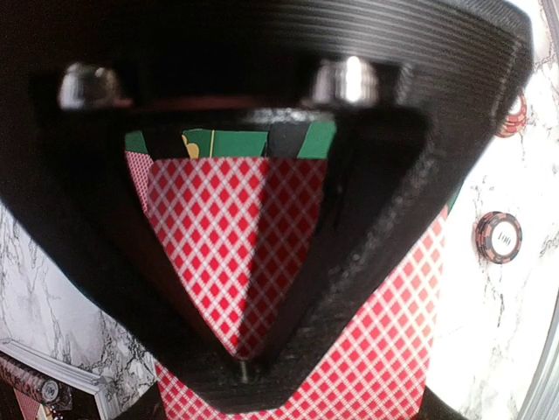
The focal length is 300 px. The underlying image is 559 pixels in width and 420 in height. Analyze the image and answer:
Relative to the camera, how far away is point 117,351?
0.23 m

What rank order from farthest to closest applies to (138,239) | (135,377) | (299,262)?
(135,377), (299,262), (138,239)

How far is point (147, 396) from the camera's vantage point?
6.3 centimetres

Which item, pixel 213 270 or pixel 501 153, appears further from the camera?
pixel 501 153

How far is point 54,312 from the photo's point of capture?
0.24 metres

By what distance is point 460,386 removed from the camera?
0.655 ft

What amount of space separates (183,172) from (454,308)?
23.0 centimetres

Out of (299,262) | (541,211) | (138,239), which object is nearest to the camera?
(138,239)

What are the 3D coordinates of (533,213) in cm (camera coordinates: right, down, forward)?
(21.7, -0.2, 19.4)

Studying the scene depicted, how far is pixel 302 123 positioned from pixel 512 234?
0.20m

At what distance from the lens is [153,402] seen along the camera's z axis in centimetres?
6.1

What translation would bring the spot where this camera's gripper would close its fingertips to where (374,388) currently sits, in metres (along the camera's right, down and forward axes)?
(0.019, -0.015, -0.038)

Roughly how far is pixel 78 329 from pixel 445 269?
1.142ft

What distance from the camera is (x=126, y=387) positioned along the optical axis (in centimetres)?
23.1

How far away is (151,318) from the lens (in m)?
0.04

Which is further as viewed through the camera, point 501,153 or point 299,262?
point 501,153

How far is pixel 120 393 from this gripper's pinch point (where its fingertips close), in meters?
0.25

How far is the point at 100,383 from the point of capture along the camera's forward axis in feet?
0.72

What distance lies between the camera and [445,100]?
2.6 cm

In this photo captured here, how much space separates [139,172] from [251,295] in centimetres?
21.0

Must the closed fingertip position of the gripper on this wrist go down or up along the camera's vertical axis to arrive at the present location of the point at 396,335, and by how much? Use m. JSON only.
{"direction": "up", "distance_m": 0.028}

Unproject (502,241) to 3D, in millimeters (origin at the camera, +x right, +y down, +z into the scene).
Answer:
(169, 19, 185)

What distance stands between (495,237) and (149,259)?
0.23m

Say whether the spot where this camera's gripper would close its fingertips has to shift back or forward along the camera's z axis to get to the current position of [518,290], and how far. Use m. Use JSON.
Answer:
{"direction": "forward", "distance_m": 0.102}

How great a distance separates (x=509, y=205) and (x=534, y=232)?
38 millimetres

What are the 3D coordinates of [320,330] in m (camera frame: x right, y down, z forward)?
(0.006, 0.018, 0.043)

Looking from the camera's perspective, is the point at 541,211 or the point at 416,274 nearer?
the point at 416,274
